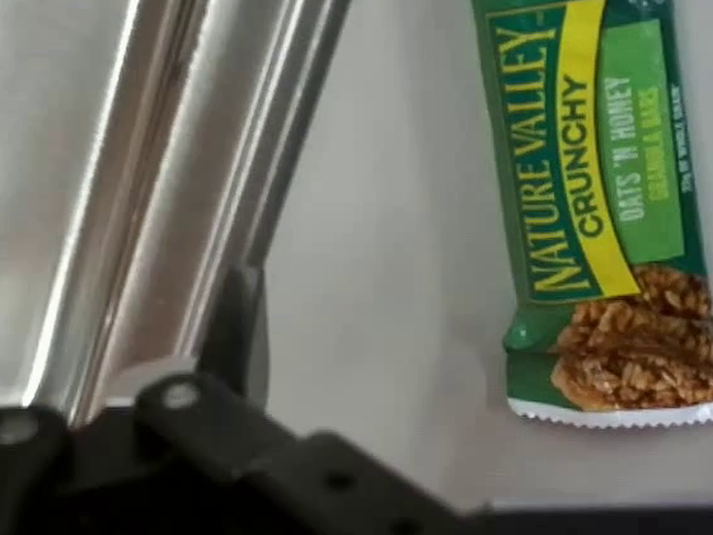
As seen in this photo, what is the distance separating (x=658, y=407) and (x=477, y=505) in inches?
2.53

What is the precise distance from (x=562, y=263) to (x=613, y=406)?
0.137ft

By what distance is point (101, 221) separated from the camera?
1.144ft

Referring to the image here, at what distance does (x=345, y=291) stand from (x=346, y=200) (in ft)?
0.086

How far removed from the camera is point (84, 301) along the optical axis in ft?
1.179

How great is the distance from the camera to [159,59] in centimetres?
32.5

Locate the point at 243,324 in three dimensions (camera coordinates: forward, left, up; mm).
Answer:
(136, 16, -8)

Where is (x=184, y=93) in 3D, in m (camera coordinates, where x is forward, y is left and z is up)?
(0.228, 0.043, 0.043)

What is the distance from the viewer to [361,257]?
0.253 metres

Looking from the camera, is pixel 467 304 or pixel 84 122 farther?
pixel 84 122

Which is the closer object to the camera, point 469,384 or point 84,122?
point 469,384

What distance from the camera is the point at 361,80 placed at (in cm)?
23.6

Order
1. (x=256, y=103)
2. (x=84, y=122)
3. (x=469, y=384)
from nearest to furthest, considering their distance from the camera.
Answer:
(x=256, y=103), (x=469, y=384), (x=84, y=122)

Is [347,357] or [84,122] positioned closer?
[347,357]

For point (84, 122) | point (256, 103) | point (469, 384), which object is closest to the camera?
point (256, 103)

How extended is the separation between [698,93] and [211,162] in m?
0.123

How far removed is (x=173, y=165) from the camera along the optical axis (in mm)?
235

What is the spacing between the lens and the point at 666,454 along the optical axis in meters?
0.272

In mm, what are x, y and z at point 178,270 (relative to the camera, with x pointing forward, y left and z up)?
(244, 47, -1)

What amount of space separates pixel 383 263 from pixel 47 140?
15.6 cm

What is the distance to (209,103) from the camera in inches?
9.00

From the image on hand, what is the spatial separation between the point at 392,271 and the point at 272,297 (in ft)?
0.111

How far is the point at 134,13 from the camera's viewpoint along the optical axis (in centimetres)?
32.2
